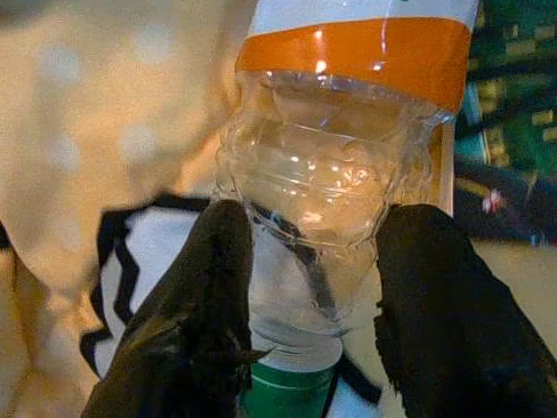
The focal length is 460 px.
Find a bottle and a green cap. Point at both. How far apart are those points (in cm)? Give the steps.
Bottle: at (350, 66), depth: about 9.4 cm
Green cap: at (289, 392), depth: about 12.5 cm
Difference in the image plane: about 8.1 cm
Depth difference = 12.5 - 9.4 = 3.1 cm
Distance = sqrt(difference in the image plane^2 + depth difference^2) = sqrt(8.1^2 + 3.1^2) = 8.7 cm
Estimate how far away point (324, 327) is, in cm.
12.5
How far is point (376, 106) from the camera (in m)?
0.100
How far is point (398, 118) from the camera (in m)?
0.103
